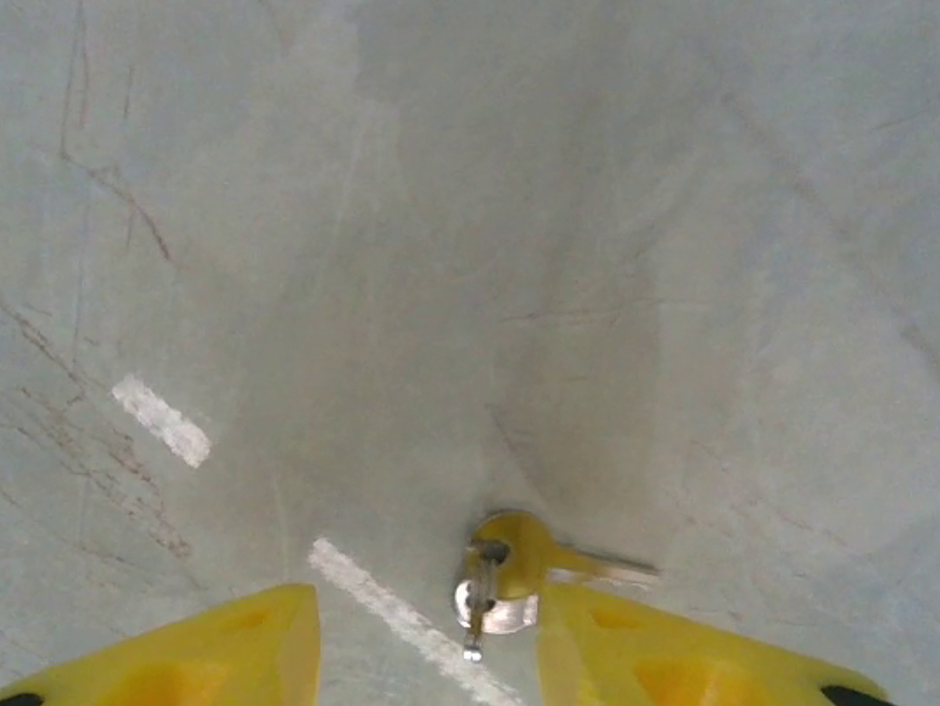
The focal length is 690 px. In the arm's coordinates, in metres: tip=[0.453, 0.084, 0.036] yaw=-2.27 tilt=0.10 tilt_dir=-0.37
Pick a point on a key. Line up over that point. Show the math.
Key: at (533, 566)
Where the gripper would land: (430, 545)
Gap right in the picture ≈ 0.015 m
Gap up in the picture ≈ -0.001 m
Picture right, in the arm's axes = (cos(yaw), sin(yaw)) = (cos(-2.27), sin(-2.27)) = (-0.644, -0.765)
Picture up, in the arm's axes = (-sin(yaw), cos(yaw)) = (0.765, -0.644)
Move = gap right × picture right + gap up × picture up = 0.015 × (-0.644, -0.765) + (-0.001) × (0.765, -0.644) = (-0.010, -0.011) m
Target = tip + move = (0.453, 0.084) + (-0.010, -0.011) = (0.443, 0.073) m
Length of the move = √((-0.010)² + (-0.011)²) = 0.015 m
Already lined up (within 0.02 m)? 0.015 < 0.02, so yes
